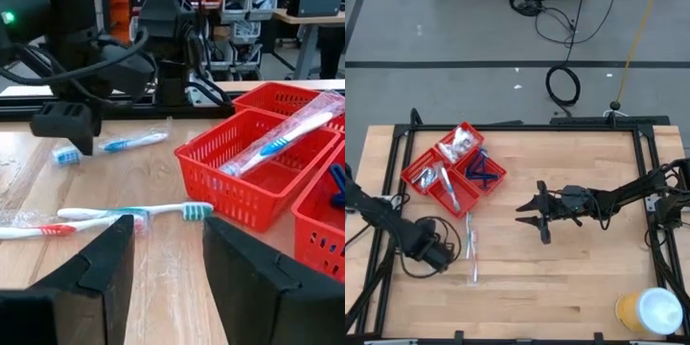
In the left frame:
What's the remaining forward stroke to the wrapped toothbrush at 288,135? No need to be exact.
0.23 m
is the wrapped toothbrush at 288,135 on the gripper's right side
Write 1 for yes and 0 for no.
1
